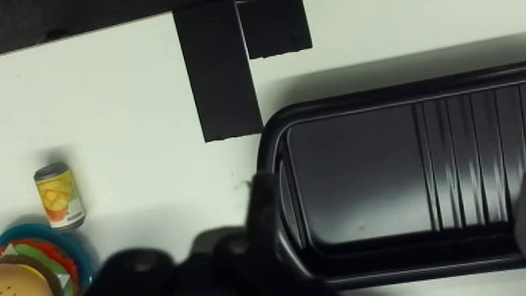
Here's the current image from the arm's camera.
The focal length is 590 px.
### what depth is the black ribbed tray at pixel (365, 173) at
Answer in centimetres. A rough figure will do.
47 cm from the camera.

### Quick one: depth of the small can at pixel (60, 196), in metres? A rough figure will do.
Estimated at 0.50 m.

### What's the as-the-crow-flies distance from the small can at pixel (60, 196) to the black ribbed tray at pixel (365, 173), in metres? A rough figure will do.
About 0.25 m, straight-line.

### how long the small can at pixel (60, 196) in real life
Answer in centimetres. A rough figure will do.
It measures roughly 6 cm.

